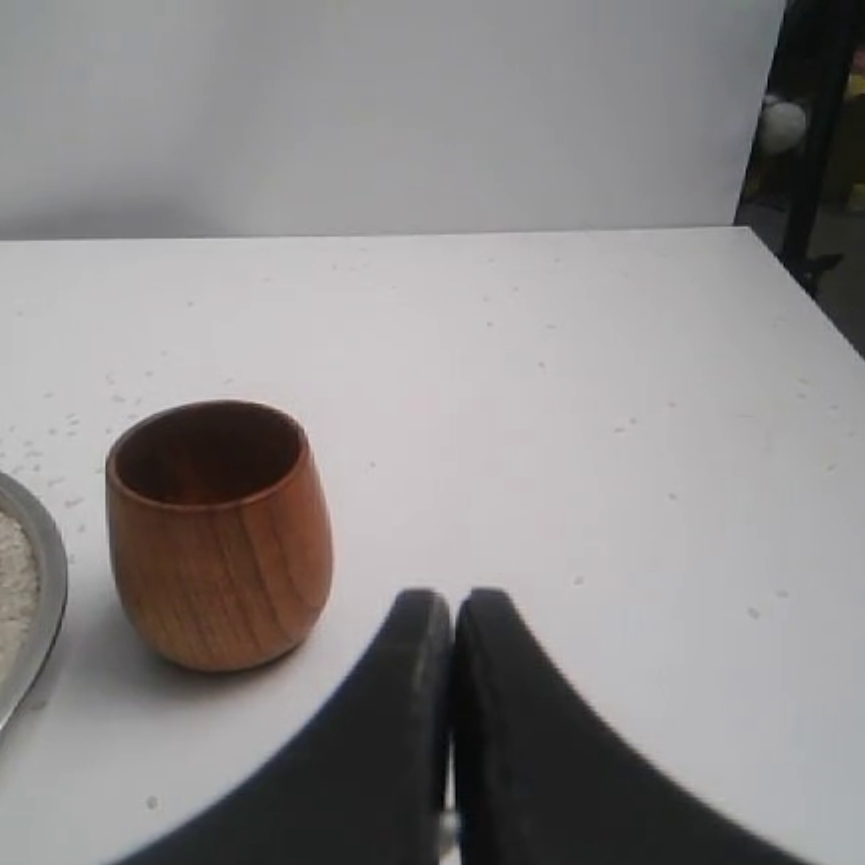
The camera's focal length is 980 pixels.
In this picture, how far from the camera is the wooden cup located at (221, 541)? 31.0 cm.
The wooden cup located at (221, 541) width? 7.4 cm.
